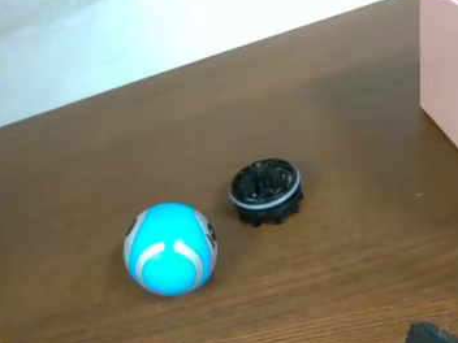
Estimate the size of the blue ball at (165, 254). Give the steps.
Real span ≈ 5.7 cm
Endpoints: (138, 282), (203, 217)
Apparent span = √((203 − 138)² + (282 − 217)²) = 92 px
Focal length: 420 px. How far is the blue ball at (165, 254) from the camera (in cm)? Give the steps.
Distance from the camera = focal length × real span ÷ apparent span = 420 × 5.7 ÷ 92 = 26.0 cm
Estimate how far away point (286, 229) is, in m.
0.298
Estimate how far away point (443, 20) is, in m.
0.270
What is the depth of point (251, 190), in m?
0.309
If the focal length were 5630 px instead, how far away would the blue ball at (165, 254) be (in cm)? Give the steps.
Distance from the camera = focal length × real span ÷ apparent span = 5630 × 5.7 ÷ 92 = 348.8 cm
